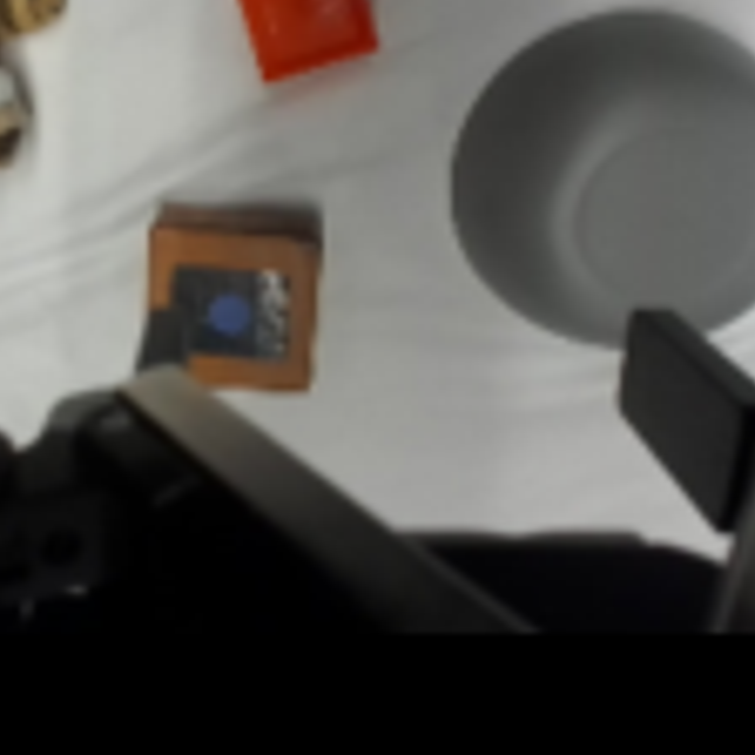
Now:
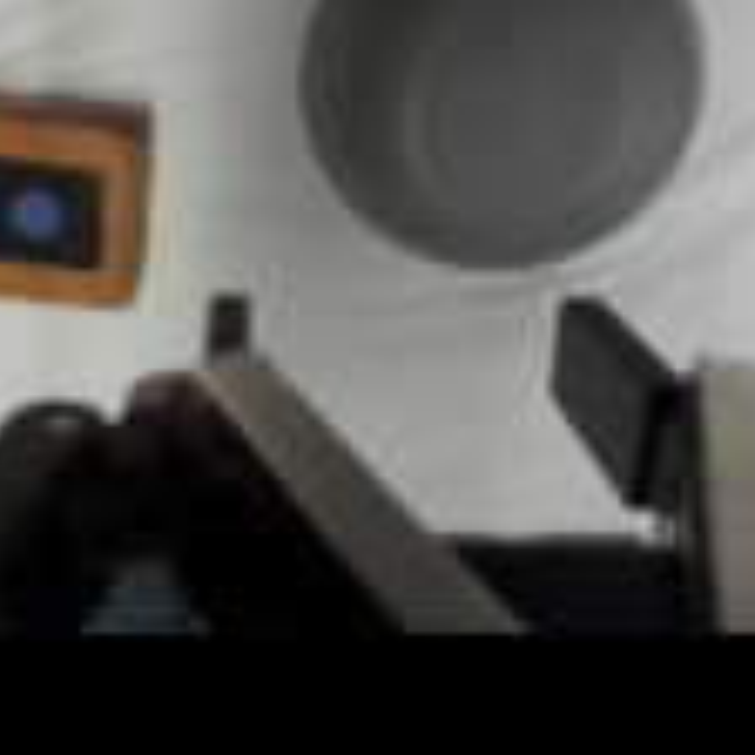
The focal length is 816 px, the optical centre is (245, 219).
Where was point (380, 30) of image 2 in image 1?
[536, 149]
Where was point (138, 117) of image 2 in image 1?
[312, 225]
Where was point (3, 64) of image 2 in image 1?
[190, 185]
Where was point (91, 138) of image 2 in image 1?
[277, 245]
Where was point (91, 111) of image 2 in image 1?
[271, 221]
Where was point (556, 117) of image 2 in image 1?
[696, 218]
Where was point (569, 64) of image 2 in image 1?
[705, 172]
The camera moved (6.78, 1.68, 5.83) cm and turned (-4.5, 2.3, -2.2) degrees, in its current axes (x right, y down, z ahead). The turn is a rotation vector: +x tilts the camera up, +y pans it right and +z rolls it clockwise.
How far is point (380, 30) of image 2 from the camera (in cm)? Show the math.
Same point in image 1: (536, 149)
Lens distortion: small
Corrected for the turn = (536, 149) rotated by (4.5, -2.3, 2.2) degrees = (506, 96)
Shift in x = 506 - 380 = 126 px
Pixels from centre = 506 - 245 = 261 px
Depth = (focal length * move right - pixels from centre * move ahead) / shift = (816 * 6.78 - 261 * 5.83) / 126 = (5532.48 - 1521.63) / 126 = 4010.85 / 126 = 31.8 cm
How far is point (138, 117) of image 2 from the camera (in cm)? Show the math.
Same point in image 1: (312, 225)
Lens distortion: small
Corrected for the turn = (312, 225) rotated by (4.5, -2.3, 2.2) degrees = (280, 163)
Shift in x = 280 - 138 = 142 px
Pixels from centre = 280 - 245 = 35 px
Depth = (focal length * move right - pixels from centre * move ahead) / shift = (816 * 6.78 - 35 * 5.83) / 142 = (5532.48 - 204.05) / 142 = 5328.43 / 142 = 37.5 cm
